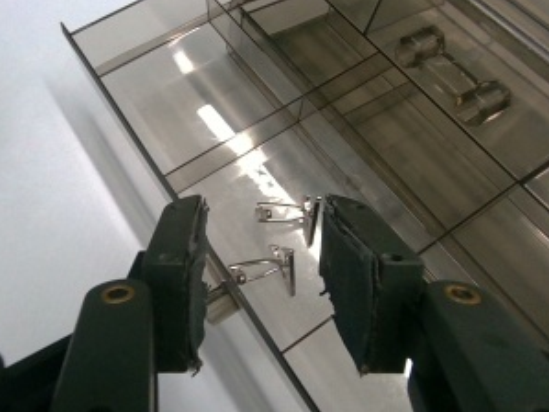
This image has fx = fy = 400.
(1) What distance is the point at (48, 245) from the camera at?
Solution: around 167 mm
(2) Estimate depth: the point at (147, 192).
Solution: around 186 mm
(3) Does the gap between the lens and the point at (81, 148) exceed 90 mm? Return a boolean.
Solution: true
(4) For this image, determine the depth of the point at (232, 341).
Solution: around 163 mm
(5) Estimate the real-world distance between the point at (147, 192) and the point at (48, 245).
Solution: around 50 mm
